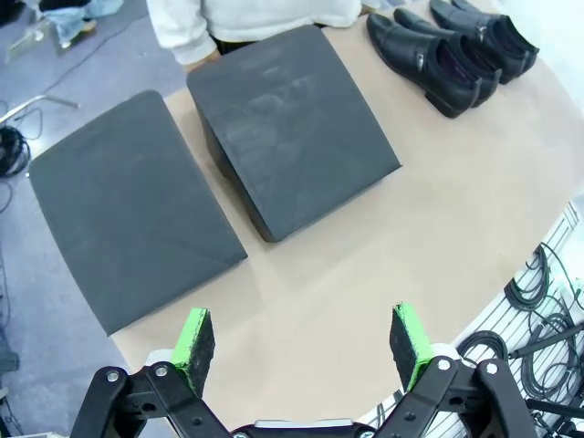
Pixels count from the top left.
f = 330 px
Say the depth of the desk seen at (365,265). Round it. Answer: 48 cm
What's the range from the camera to the surface at (78,346)? Round it. Answer: 115 cm
How much more depth does the surface at (132,28) have than the surface at (411,81)? Round it. Answer: 101 cm
Could you estimate how far the surface at (433,255) is from the camera? Round it. Answer: 49 cm
How far away does the surface at (566,273) sit from the point where this was shot? Round it. Answer: 64 cm
Compare the surface at (45,39) with the surface at (248,377): which one is closer to the camera? Answer: the surface at (248,377)
Find the distance between the surface at (566,273) and the surface at (45,39). Round it. Answer: 293 cm
